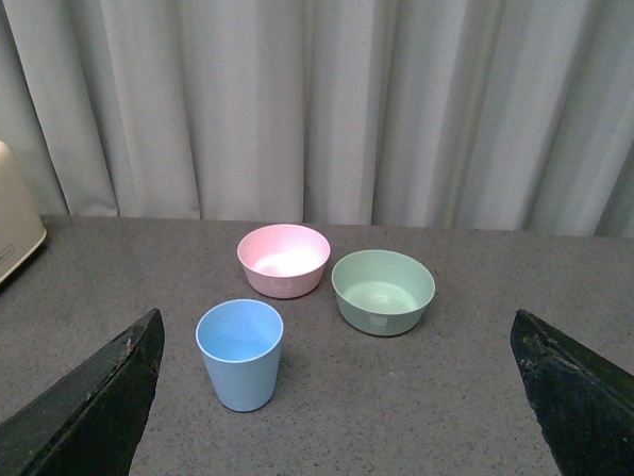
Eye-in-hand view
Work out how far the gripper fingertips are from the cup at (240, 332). 334 millimeters
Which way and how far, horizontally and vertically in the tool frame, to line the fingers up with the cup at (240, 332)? left by 62 millimeters; down by 231 millimeters
